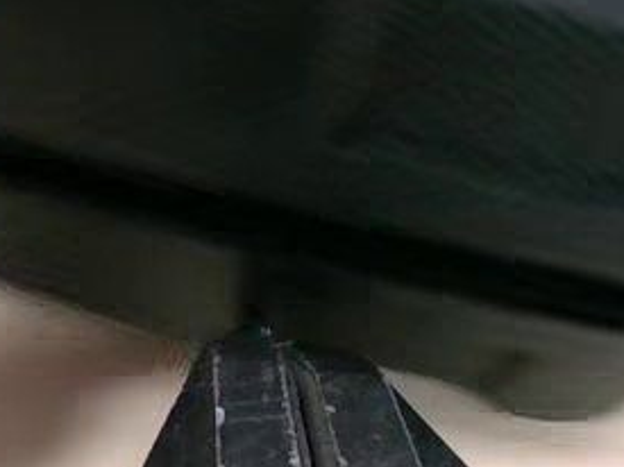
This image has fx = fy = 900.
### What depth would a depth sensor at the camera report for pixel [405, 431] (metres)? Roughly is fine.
0.07

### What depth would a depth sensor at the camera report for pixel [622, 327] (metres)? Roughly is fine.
0.09

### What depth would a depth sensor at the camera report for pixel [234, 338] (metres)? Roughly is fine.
0.08

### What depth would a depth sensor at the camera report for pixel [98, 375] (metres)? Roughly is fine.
0.11

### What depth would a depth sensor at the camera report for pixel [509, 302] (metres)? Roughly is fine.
0.08

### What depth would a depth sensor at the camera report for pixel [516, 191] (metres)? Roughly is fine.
0.07

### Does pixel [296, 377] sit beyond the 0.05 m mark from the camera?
Yes

